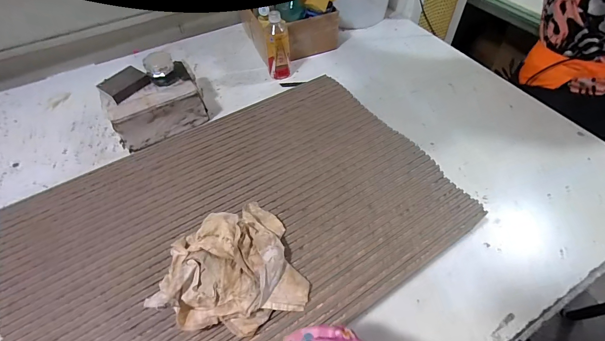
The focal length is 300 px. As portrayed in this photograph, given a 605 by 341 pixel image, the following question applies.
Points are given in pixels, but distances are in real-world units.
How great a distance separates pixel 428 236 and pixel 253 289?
1.023 feet

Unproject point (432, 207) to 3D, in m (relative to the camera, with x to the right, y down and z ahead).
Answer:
(0.245, 0.070, 0.571)

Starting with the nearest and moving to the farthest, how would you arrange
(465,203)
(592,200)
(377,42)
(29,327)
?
(29,327)
(465,203)
(592,200)
(377,42)

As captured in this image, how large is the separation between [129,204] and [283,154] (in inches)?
12.28

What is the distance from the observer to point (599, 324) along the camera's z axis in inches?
51.07

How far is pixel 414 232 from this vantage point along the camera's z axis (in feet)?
1.781

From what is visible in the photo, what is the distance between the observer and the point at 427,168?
2.038ft

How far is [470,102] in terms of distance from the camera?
83.3 centimetres

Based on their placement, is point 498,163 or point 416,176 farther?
point 498,163

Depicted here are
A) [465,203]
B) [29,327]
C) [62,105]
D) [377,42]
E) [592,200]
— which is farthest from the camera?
[377,42]

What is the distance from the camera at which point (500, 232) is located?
0.612 metres

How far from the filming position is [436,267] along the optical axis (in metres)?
0.568

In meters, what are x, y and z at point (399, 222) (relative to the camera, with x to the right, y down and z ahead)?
(0.178, 0.095, 0.555)

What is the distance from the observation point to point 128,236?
54.8 cm

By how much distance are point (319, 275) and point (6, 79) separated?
128.7 cm

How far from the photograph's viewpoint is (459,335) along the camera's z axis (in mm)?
504

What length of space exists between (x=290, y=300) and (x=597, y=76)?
99.0cm

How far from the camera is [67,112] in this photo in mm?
825

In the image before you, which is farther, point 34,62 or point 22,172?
point 34,62

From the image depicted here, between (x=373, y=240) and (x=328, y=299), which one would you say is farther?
(x=373, y=240)

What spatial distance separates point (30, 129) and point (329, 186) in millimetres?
802

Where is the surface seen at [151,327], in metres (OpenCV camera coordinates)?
(-0.225, 0.233, 0.457)

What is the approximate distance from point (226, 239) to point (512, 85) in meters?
0.906
